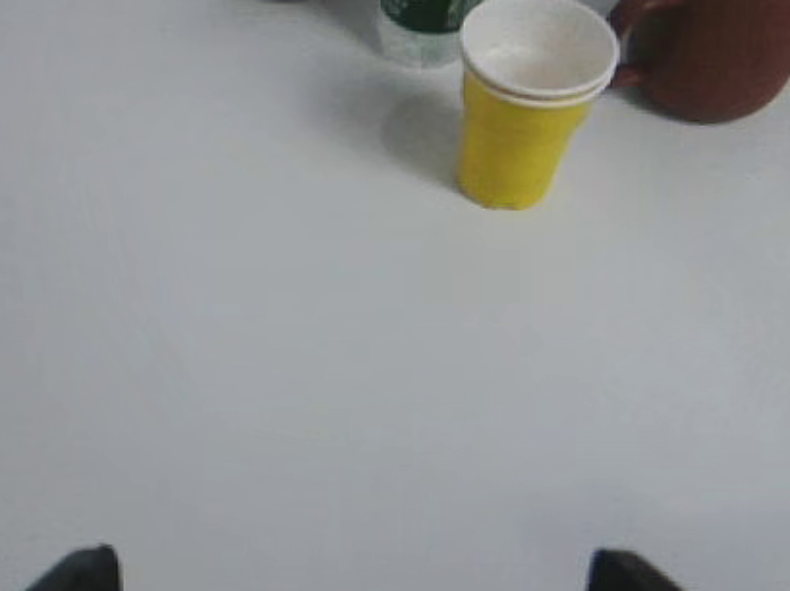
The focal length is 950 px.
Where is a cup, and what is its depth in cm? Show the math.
Location: (541, 53)
Endpoints: (464, 99), (591, 102)
Apparent size = sqrt((591 - 464)**2 + (102 - 99)**2) = 127 px
Actual size ~ 5.7 cm
Distance = focal length * actual size / apparent size = 950 * 5.7 / 127 = 42.6 cm
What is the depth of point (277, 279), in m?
0.45
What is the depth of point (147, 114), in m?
0.51
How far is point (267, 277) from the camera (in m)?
0.45
